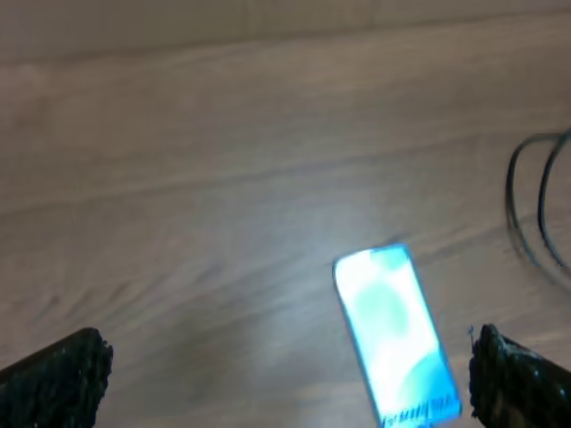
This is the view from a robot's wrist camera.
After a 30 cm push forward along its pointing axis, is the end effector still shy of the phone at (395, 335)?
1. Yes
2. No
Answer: 2.
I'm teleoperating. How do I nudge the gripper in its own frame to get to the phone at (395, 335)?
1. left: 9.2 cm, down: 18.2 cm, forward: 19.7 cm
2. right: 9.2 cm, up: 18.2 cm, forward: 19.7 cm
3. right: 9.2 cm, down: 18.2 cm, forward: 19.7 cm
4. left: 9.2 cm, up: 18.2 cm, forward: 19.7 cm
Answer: 3.
